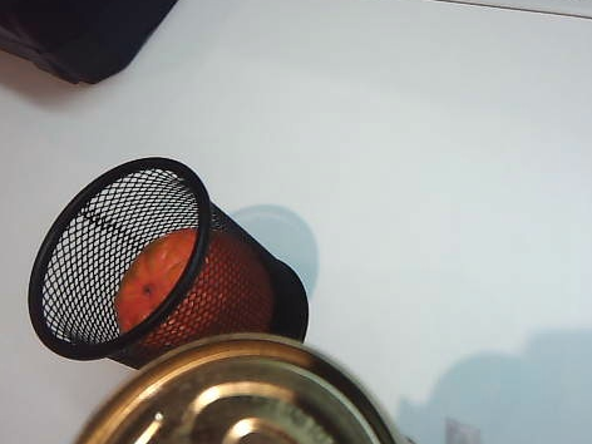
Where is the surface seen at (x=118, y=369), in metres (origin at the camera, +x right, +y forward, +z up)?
(-0.105, 0.343, -0.088)

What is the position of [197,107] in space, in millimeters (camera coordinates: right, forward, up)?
(-73, 432, 85)

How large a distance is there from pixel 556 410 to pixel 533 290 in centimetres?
5.3

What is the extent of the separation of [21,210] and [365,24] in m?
0.305

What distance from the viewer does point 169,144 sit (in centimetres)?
42.4

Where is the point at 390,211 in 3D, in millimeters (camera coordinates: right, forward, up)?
(51, 308, 6)

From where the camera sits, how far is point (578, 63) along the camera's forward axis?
297 millimetres

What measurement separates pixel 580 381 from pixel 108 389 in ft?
0.835

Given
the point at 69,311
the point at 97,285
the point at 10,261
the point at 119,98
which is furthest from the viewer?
the point at 119,98

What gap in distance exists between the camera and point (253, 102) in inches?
15.92

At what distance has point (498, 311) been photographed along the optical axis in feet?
0.833

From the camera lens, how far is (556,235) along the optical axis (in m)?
0.258

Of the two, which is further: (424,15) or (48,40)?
(48,40)

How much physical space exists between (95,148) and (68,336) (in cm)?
25.8

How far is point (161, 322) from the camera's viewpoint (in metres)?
0.212

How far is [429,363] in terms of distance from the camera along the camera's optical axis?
0.845 ft

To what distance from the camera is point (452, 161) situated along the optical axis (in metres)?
0.304

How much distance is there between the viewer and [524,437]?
0.225m

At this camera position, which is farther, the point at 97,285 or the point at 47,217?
the point at 47,217

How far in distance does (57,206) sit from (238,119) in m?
0.164

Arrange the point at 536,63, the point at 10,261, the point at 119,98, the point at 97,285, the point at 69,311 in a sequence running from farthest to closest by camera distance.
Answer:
1. the point at 119,98
2. the point at 10,261
3. the point at 536,63
4. the point at 97,285
5. the point at 69,311

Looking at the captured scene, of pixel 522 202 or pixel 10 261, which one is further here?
pixel 10 261

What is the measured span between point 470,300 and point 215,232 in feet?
0.401
